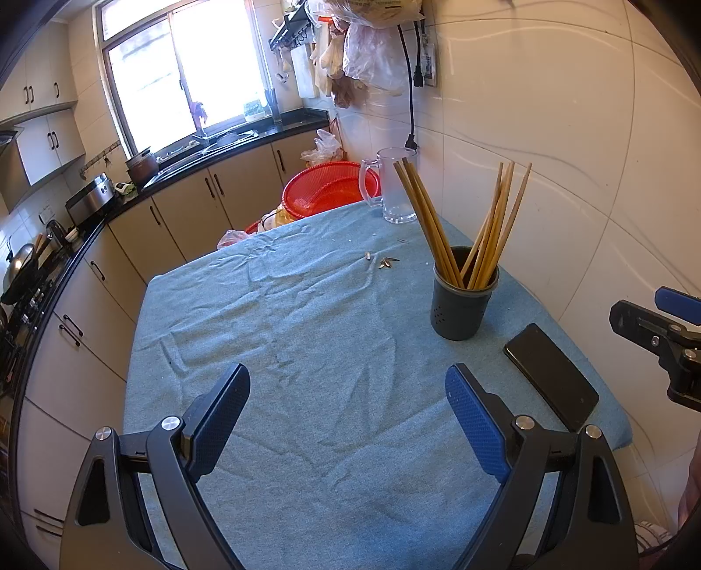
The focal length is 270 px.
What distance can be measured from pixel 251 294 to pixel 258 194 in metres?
1.157

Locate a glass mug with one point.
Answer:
[394,184]

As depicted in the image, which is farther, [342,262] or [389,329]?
[342,262]

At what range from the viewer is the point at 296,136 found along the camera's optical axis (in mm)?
1270

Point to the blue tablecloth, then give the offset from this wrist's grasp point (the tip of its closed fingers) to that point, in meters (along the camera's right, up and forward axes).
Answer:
[306,333], offset (-0.060, -0.025, 0.254)

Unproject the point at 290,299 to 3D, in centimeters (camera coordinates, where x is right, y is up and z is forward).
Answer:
(-9.5, -1.1, 43.7)

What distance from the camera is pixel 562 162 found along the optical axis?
0.304 meters

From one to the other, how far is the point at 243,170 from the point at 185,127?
0.832m

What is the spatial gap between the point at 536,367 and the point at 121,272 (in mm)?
1814

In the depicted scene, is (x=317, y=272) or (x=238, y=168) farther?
(x=238, y=168)

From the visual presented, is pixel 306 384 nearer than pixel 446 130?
Yes

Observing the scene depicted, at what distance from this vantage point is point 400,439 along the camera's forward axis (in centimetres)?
26.2

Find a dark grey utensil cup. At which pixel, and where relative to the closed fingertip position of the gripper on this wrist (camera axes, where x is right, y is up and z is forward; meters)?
(462,309), offset (0.135, 0.014, 0.166)

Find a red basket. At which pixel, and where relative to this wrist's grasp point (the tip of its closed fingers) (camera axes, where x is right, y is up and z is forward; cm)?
[326,193], offset (-8.5, 42.1, 87.1)

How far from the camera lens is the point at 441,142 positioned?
0.587 metres

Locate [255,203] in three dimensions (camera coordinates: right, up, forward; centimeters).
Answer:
(-53.8, 51.4, 143.5)

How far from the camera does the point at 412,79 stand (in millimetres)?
527

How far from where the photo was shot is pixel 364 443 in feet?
0.866

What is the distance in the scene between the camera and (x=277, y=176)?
4.537 ft

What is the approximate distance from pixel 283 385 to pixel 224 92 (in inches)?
79.53

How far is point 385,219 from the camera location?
573mm
